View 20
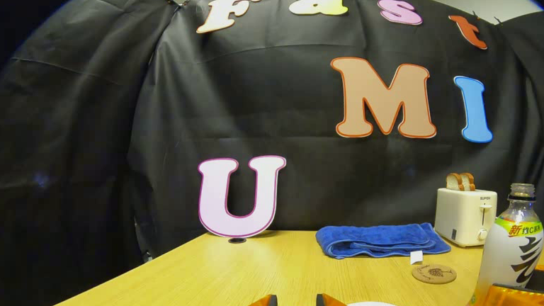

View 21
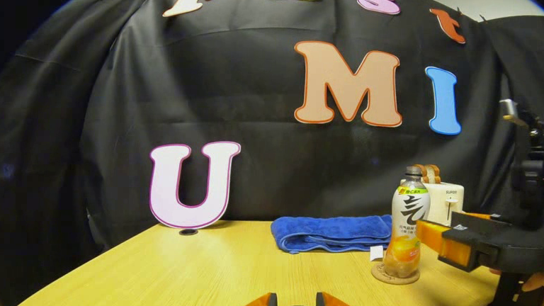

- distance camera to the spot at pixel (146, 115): 71 cm.
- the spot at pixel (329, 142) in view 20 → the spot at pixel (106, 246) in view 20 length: 84 cm.
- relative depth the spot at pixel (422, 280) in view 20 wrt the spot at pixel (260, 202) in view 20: -46 cm.
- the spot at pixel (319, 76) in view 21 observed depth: 66 cm.
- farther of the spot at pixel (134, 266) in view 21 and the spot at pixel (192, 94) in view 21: The spot at pixel (192, 94) in view 21.
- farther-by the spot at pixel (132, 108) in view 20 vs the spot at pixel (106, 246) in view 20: 17 cm.
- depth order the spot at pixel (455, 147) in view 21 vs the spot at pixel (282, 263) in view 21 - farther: The spot at pixel (455, 147) in view 21.
